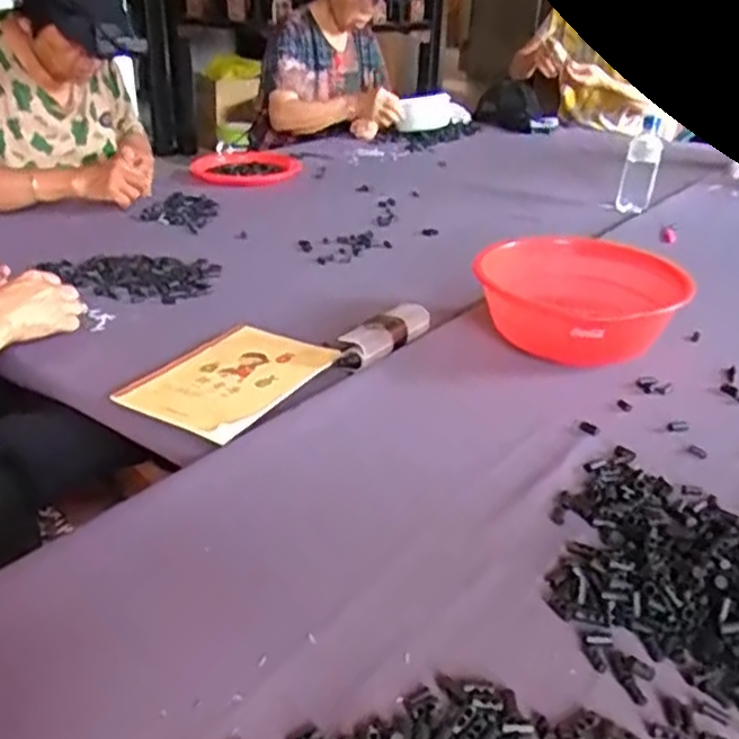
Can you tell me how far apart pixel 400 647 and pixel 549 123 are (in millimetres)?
2132

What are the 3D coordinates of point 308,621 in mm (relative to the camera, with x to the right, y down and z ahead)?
(-41, 168, 503)

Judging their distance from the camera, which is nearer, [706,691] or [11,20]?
[706,691]

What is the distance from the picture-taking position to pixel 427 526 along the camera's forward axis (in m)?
0.60

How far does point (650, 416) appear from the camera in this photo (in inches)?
30.04

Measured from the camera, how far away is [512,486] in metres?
0.65

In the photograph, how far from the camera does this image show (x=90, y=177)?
4.431 feet

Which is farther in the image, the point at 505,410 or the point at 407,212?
the point at 407,212

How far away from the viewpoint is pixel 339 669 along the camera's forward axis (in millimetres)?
470

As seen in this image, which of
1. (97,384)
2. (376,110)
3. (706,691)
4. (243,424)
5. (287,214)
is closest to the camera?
(706,691)

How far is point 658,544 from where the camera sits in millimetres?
561

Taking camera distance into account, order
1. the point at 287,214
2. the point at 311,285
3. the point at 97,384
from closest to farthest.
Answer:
the point at 97,384
the point at 311,285
the point at 287,214

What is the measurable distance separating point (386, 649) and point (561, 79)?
219.9 centimetres

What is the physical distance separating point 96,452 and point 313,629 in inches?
19.77

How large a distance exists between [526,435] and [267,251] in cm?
65.7

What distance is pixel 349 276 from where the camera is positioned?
1.18 meters

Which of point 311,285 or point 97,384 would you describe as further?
point 311,285

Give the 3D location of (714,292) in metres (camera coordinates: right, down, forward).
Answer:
(0.497, -0.111, 1.085)

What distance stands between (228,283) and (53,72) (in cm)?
65.3

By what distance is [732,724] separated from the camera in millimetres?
446

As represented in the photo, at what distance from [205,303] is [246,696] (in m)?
0.68

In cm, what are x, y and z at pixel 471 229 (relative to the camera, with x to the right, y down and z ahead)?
(19.1, -26.2, 141.1)

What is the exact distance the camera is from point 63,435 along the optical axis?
0.87m
